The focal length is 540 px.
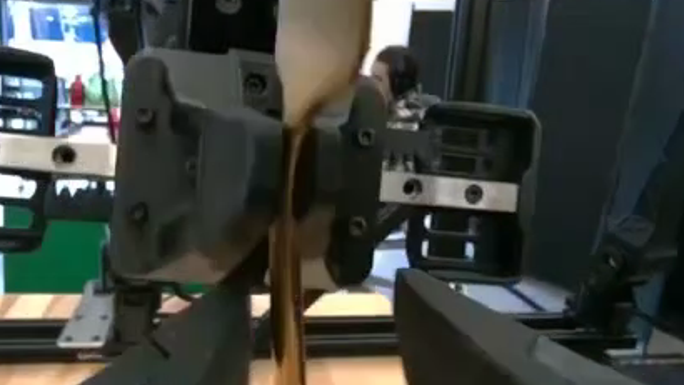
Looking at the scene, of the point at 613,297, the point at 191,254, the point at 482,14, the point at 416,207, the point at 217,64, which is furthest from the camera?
the point at 613,297

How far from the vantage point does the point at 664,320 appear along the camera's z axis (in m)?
2.657

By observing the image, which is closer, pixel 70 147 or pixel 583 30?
pixel 70 147

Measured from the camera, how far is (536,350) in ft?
0.240

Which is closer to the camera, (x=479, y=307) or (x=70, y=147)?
(x=479, y=307)

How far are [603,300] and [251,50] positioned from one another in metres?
0.678

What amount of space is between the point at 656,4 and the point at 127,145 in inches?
122.09

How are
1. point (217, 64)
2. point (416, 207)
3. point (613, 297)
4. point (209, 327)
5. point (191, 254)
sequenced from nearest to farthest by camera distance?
point (209, 327)
point (191, 254)
point (217, 64)
point (416, 207)
point (613, 297)

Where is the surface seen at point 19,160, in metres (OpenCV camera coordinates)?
(-0.086, -0.009, 0.135)

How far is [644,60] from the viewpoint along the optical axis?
8.912 feet

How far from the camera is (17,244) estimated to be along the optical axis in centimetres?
14.7

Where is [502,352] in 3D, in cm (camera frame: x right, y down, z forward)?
(2.1, 2.1, 7.3)

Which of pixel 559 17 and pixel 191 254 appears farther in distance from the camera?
pixel 559 17

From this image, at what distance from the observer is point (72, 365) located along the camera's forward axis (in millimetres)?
552

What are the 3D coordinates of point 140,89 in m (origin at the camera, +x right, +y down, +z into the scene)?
(-0.050, -0.026, 0.130)

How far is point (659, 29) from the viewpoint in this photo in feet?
8.752

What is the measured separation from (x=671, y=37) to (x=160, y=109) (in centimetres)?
293.1

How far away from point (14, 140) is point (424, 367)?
0.388 feet

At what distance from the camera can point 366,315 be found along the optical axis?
2.382ft

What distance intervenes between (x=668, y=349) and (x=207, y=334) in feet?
9.039

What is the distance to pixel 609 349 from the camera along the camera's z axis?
73.1 cm

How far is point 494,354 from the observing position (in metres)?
0.072

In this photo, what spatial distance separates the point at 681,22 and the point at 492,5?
94.15 inches
